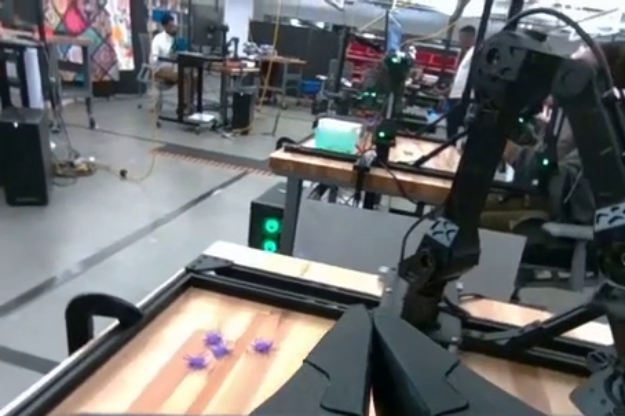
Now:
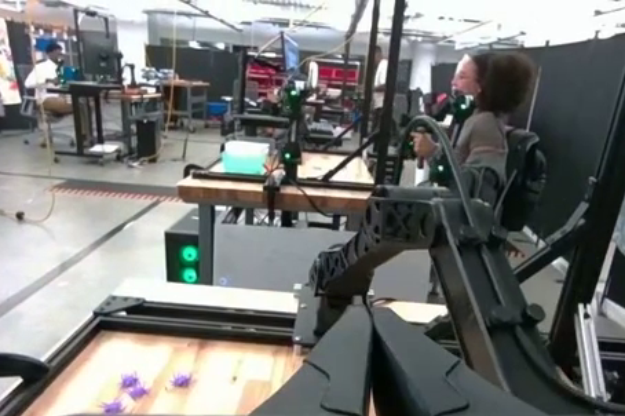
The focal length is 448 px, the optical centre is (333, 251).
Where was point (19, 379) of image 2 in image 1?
[116, 321]
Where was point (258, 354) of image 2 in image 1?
hidden
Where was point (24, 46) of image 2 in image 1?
[142, 16]
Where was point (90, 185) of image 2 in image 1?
[186, 151]
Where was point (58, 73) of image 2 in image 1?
[170, 43]
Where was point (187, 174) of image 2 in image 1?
[280, 147]
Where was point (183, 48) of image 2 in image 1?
[285, 26]
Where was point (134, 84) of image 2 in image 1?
[235, 58]
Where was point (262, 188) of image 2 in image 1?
[352, 167]
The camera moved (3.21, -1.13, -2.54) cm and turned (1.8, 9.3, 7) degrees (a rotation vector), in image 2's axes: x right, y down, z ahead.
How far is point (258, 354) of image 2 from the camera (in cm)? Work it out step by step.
Match in image 1: hidden, so can't triangulate
Depth ~ 67.0 cm
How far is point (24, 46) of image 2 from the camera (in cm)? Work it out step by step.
Match in image 1: (142, 16)
Lens distortion: small
Corrected for the turn = (142, 16) rotated by (-1.8, -9.3, -7) degrees = (23, 44)
Parallax in y = 44 - 46 = -2 px, too small to triangulate
Depth ~ 521.0 cm
